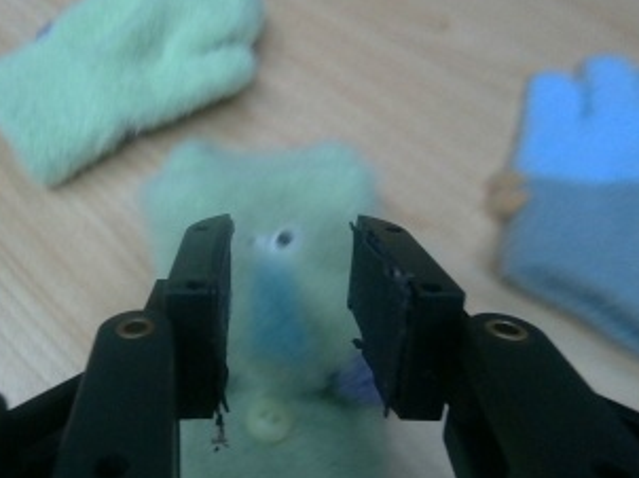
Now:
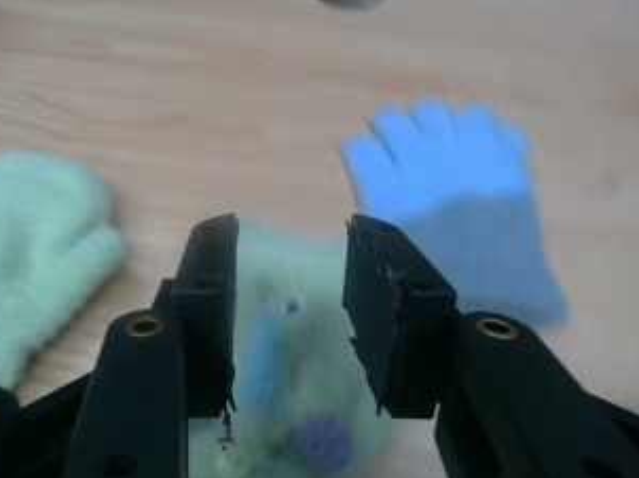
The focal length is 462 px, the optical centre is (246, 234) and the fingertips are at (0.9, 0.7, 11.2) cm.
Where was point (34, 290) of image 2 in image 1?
[155, 77]
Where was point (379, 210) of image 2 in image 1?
[534, 157]
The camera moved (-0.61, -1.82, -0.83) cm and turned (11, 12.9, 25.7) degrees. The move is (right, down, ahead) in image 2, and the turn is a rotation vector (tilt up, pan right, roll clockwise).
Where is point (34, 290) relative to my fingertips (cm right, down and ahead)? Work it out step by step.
In image 1: (155, 77)
Lens distortion: small
Corrected for the turn = (155, 77) rotated by (-11, -12.9, -25.7) degrees = (5, 240)
Disparity in y = 240 - 290 = -50 px
Pixels from centre = 240 - 234 = 6 px
Depth = (focal length * move down - pixels from centre * move ahead) / disparity = (462 * (-1.82) - 6 * (-0.83)) / (-50) = (-840.84 - (-4.98)) / (-50) = -835.86 / (-50) = 16.7 cm
Right of the camera = (x - centre x) * depth / focal length = (34 - 246) * 16.7 / 462 = -7.7 cm
Down from the camera = (y - centre y) * depth / focal length = (290 - 234) * 16.7 / 462 = 2.0 cm
Offset = (right, down, depth) - fingertips = (-7.7, 2.0, 16.7) - (0.9, 0.7, 11.2) = (-8.6, 1.3, 5.5) cm
Would closing now pinch that exact spot? no
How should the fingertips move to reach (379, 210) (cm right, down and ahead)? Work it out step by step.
In image 1: (534, 157)
Lens distortion: small
Corrected for the turn = (534, 157) rotated by (-11, -12.9, -25.7) degrees = (367, 166)
Disparity in y = 166 - 210 = -44 px
Pixels from centre = 166 - 234 = -68 px
Depth = (focal length * move down - pixels from centre * move ahead) / disparity = (462 * (-1.82) - (-68) * (-0.83)) / (-44) = (-840.84 - 56.44) / (-44) = -897.28 / (-44) = 20.4 cm
Right of the camera = (x - centre x) * depth / focal length = (379 - 246) * 20.4 / 462 = 5.9 cm
Down from the camera = (y - centre y) * depth / focal length = (210 - 234) * 20.4 / 462 = -1.1 cm
Offset = (right, down, depth) - fingertips = (5.9, -1.1, 20.4) - (0.9, 0.7, 11.2) = (5.0, -1.8, 9.2) cm
Would closing now pinch that exact spot? no
